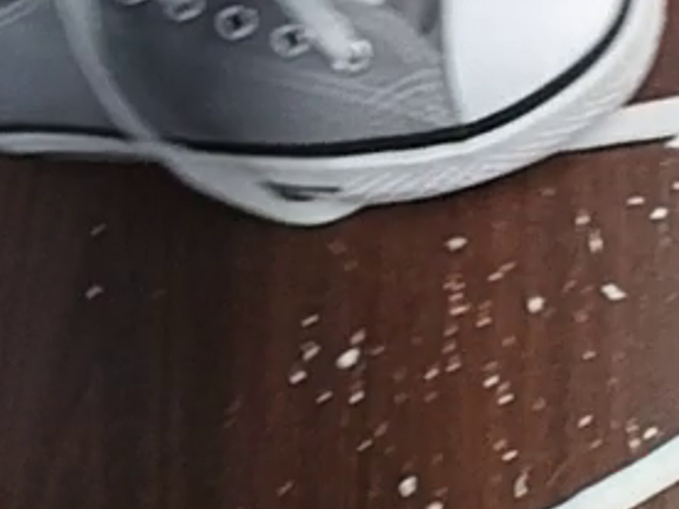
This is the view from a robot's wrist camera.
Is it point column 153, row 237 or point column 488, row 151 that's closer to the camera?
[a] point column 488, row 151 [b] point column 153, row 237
[a]
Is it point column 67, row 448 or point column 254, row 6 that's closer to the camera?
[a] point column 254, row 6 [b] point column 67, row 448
[a]
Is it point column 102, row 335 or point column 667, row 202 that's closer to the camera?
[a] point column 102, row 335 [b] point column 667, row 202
[b]
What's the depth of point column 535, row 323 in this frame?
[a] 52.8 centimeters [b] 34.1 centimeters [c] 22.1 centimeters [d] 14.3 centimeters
[c]
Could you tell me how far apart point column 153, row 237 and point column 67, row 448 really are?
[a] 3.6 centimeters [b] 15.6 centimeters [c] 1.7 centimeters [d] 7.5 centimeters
[d]
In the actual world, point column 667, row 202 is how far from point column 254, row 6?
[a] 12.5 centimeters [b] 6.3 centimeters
[a]
